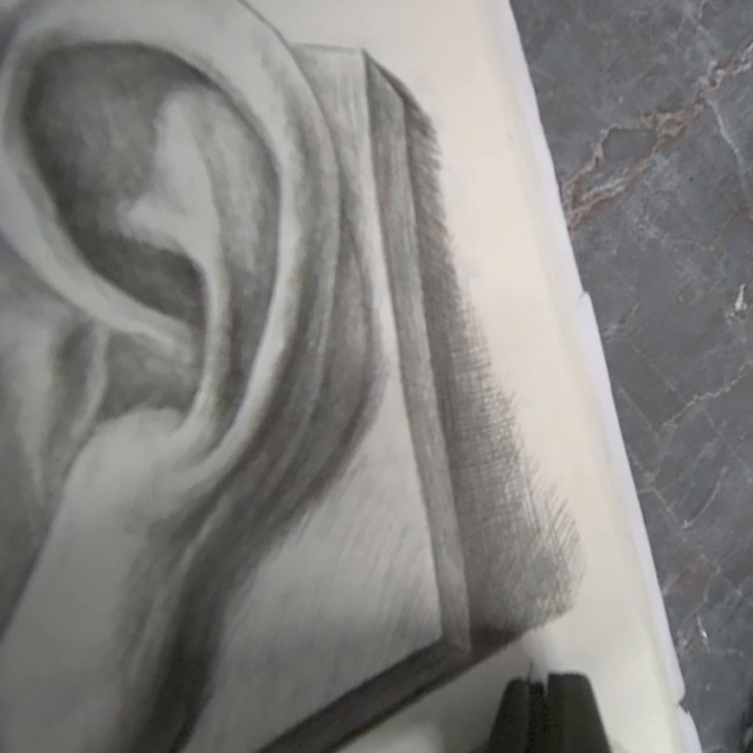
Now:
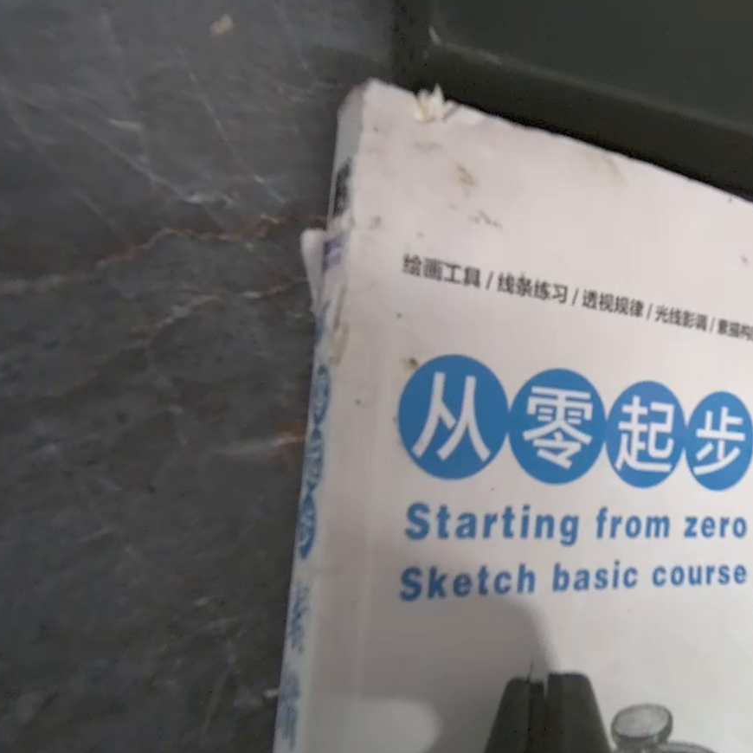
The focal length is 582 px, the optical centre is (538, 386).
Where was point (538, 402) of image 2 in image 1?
out of view
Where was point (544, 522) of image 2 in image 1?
out of view
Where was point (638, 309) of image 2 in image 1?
out of view
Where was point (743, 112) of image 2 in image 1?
out of view
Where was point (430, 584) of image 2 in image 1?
out of view
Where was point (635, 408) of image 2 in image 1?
out of view
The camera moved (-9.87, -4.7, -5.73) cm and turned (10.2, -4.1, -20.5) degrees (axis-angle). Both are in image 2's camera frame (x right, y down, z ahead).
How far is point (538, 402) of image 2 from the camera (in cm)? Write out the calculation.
In image 1: out of view, so can't triangulate
Depth by eye ~ 10.2 cm
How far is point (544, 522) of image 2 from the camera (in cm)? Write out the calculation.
In image 1: out of view, so can't triangulate
Depth by eye ~ 10.1 cm
